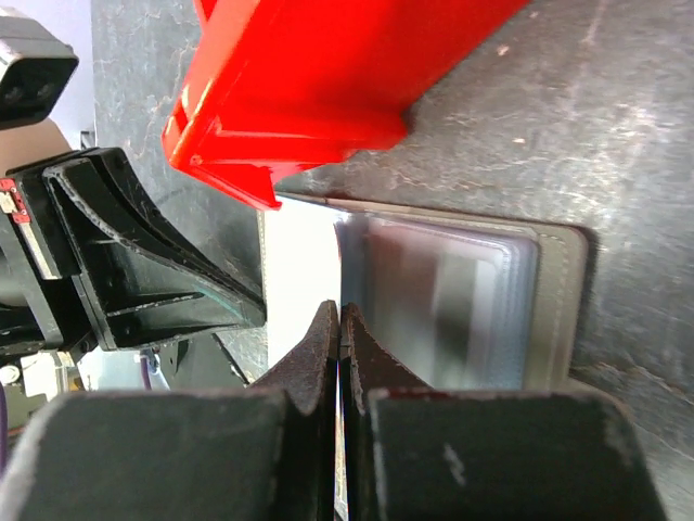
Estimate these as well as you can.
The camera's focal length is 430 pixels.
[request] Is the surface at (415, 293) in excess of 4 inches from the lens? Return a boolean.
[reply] True
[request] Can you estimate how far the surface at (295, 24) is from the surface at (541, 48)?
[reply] distance from the surface at (541, 48) to the surface at (295, 24) is roughly 2.7 inches
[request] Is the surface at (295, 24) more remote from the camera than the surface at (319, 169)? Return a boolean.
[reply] False
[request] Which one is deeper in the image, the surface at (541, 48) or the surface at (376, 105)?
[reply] Between the surface at (541, 48) and the surface at (376, 105), the one that lies farther from the camera is the surface at (376, 105).
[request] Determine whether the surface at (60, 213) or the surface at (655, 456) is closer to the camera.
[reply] Of the surface at (60, 213) and the surface at (655, 456), the camera is closer to the surface at (655, 456).
